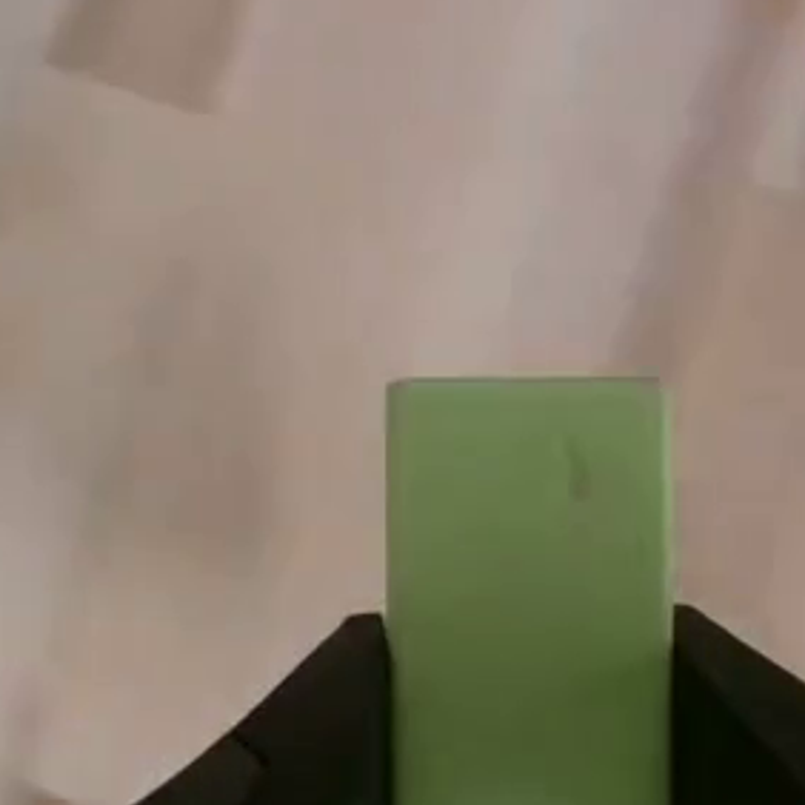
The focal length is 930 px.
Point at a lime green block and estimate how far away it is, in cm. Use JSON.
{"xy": [532, 575], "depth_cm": 9.5}
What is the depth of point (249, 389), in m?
0.166
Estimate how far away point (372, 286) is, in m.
0.165
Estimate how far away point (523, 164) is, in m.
0.164
